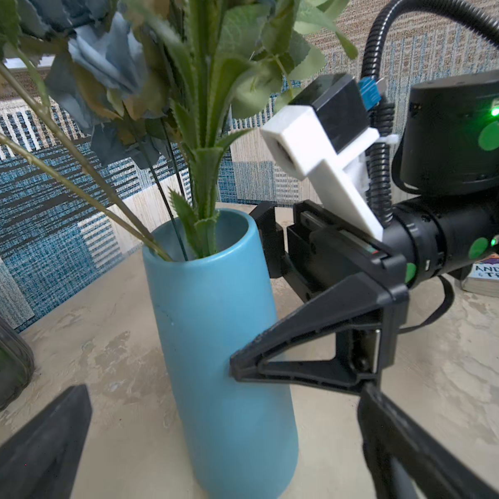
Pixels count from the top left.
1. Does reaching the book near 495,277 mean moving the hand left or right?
Right
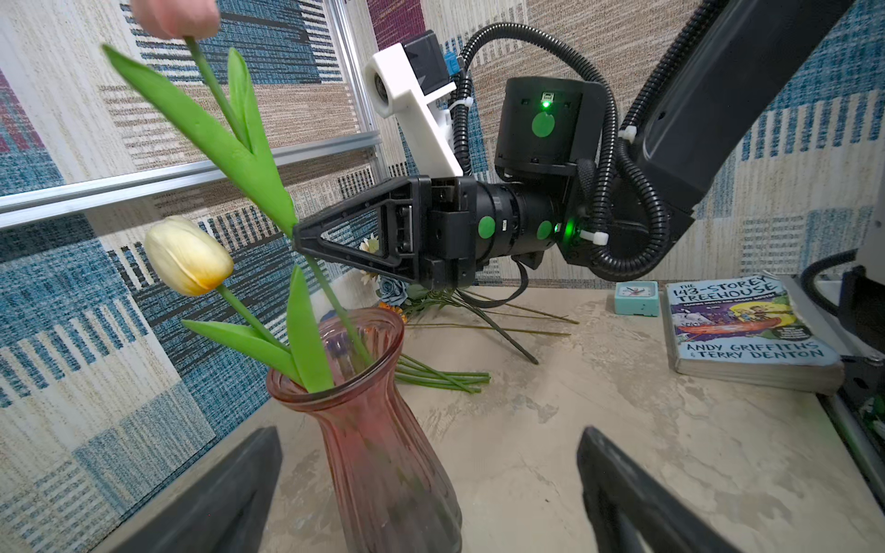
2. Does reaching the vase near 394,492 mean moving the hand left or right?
Left
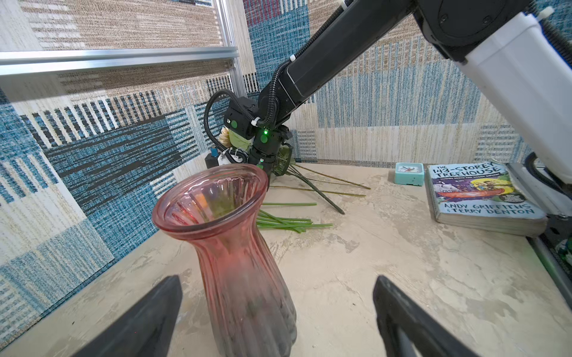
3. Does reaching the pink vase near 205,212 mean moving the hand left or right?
Left
